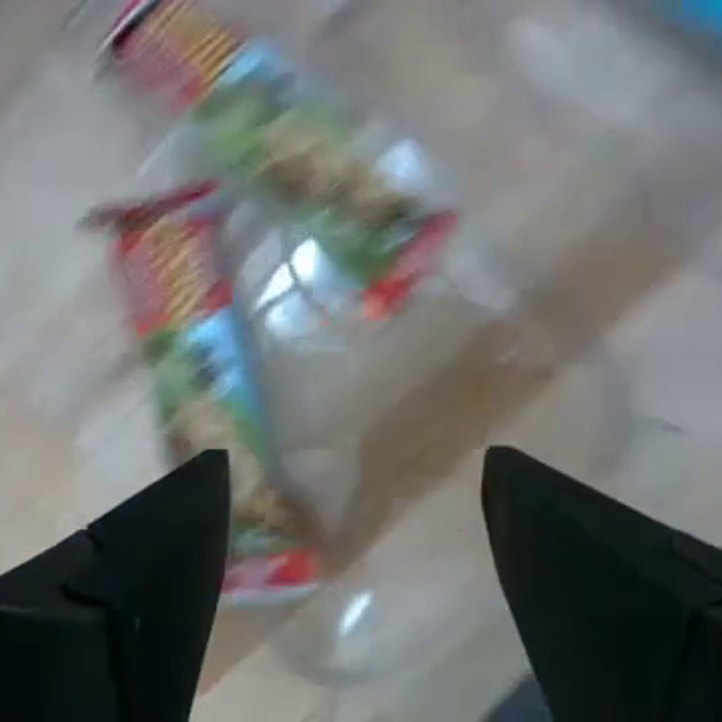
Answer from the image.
<question>What's the image-vertical offset of the chewy bar at (271, 123) from the gripper's line in the wrist camera?</question>
<answer>2 inches up</answer>
<question>Should the end effector go left or right so it's aligned with the chewy bar at (271, 123)?</question>
<answer>left</answer>
<question>How far ahead along the tool axis is the chewy bar at (271, 123) from the TCP?</question>
<answer>4 inches</answer>
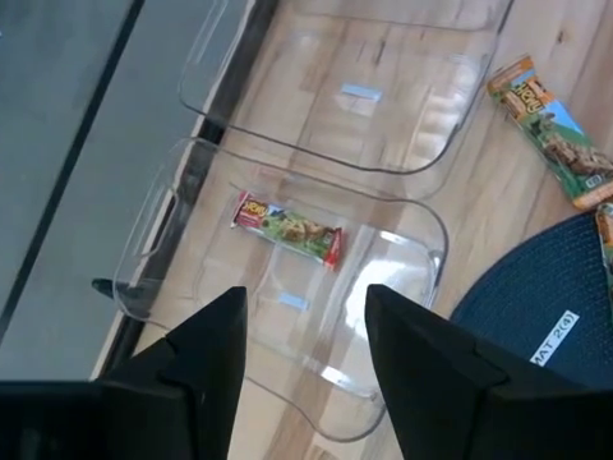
<question>What's the image-vertical offset of the small white strip at (558, 332) from the gripper's line in the wrist camera?</question>
<answer>5 inches down</answer>
<question>Should the end effector go left or right so it's aligned with the small white strip at (558, 332)?</question>
<answer>right</answer>
<question>How far ahead along the tool axis is the small white strip at (558, 332) from the TCP?</question>
<answer>7 inches</answer>
